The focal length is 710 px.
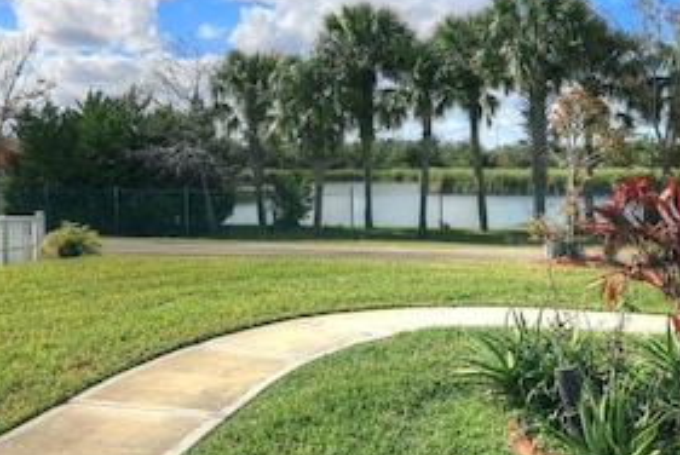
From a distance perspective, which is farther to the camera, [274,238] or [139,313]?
[274,238]

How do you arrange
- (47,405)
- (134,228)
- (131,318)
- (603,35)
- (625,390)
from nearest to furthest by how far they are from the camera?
(625,390)
(47,405)
(131,318)
(603,35)
(134,228)

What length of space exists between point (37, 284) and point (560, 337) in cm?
746

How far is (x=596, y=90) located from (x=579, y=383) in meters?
18.3

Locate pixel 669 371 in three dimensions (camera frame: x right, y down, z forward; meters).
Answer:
(1.72, 0.73, 3.90)

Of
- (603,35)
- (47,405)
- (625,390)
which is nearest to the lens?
(625,390)

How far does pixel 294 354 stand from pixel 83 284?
4732mm

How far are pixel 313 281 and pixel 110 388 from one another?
5154 millimetres

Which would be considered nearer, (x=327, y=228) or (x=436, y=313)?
(x=436, y=313)

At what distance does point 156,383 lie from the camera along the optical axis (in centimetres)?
524

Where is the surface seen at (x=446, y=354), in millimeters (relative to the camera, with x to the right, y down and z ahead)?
(836, 985, 5843)

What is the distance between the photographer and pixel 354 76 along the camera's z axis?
75.5 ft

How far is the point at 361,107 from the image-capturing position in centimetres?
2320

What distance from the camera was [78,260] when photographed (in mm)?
12542

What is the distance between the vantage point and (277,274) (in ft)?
36.2

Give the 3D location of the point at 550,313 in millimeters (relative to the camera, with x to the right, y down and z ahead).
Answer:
(2257, 892, 7915)

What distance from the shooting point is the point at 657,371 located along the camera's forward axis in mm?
4054

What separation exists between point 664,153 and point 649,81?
7.04 ft

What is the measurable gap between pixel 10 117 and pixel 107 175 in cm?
560

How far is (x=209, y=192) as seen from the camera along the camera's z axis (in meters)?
24.3

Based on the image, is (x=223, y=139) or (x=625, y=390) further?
(x=223, y=139)

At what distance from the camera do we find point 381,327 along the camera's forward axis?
714cm

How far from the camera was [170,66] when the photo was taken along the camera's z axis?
81.4 feet
